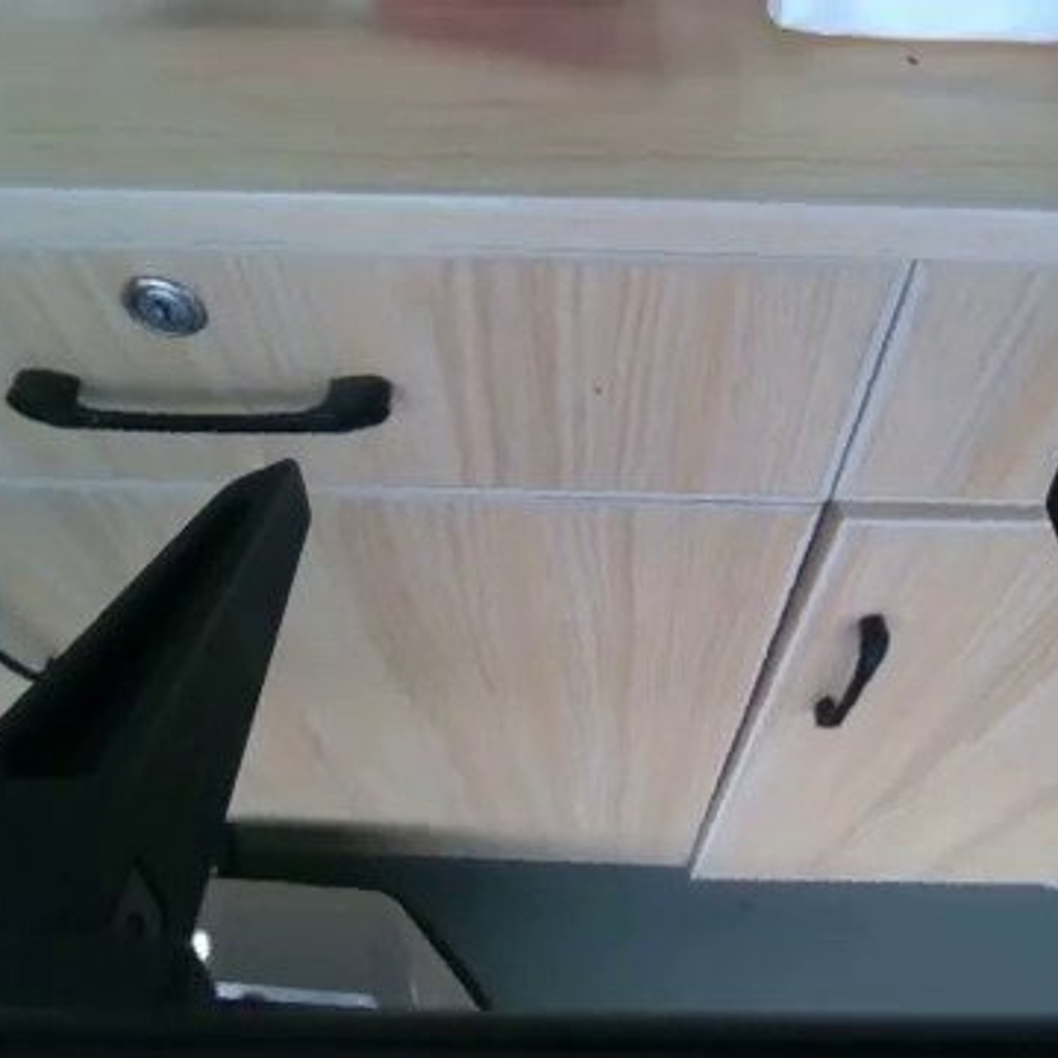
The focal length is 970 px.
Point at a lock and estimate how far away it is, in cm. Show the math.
Position in the image: (163, 304)
Opposite edges: (123, 297), (206, 314)
Size in pixels = √((206 - 123)² + (314 - 297)²) = 85 px
Physical size ≈ 2.4 cm
Depth = focal length × physical size / size in pixels = 970 × 2.4 / 85 = 27.4 cm
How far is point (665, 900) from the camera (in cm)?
105.9
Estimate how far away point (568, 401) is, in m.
0.336
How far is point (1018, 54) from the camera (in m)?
0.319
